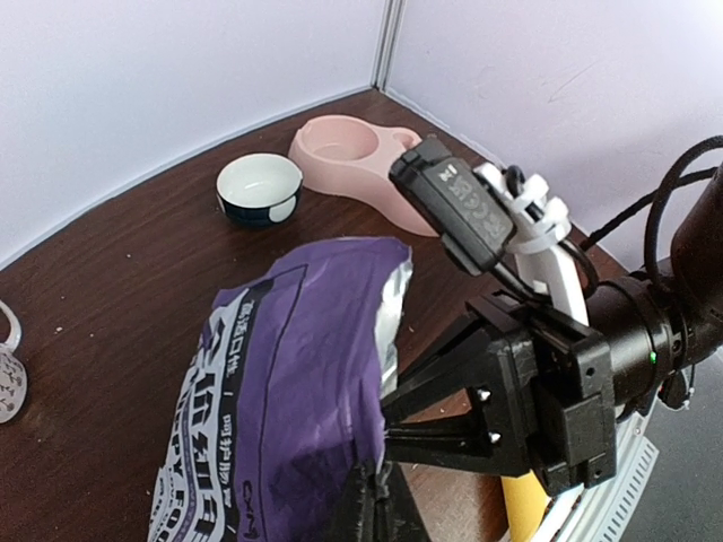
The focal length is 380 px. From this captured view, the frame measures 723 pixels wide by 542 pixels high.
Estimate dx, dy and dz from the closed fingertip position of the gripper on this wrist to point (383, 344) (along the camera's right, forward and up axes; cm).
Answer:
(0.3, 2.5, 3.4)

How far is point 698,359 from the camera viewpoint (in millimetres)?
131

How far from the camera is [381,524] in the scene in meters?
0.067

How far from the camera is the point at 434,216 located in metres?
0.131

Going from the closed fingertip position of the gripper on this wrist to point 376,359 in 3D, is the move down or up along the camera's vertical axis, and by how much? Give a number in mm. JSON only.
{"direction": "up", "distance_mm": 30}

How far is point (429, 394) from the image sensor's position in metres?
0.143

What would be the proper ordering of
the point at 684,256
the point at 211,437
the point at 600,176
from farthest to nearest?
the point at 600,176 > the point at 211,437 > the point at 684,256

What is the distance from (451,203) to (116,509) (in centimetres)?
40.7

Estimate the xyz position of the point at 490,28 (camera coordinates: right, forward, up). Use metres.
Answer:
(0.223, 0.577, 0.474)

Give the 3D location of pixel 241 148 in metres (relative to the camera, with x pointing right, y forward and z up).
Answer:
(-0.223, 0.599, 0.230)

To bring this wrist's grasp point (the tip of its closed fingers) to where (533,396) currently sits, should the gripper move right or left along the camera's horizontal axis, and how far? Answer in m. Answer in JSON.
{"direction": "right", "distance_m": 0.061}

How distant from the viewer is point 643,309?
13.4cm

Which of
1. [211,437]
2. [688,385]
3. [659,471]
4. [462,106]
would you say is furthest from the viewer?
[462,106]

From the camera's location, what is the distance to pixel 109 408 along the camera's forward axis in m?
0.331

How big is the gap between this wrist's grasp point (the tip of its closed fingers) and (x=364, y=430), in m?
0.014

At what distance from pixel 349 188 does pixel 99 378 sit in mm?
422

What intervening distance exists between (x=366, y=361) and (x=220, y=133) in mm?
646

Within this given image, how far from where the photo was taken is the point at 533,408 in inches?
5.20

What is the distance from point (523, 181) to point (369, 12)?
2.433ft

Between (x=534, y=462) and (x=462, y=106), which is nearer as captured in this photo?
(x=534, y=462)

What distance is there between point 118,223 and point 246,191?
0.206m

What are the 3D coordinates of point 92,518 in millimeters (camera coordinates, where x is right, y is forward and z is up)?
(-282, 261, -239)

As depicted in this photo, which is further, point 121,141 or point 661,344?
point 121,141

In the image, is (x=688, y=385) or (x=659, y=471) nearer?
(x=659, y=471)

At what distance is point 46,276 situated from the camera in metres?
0.402

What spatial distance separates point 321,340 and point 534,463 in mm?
97

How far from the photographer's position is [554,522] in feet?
1.088
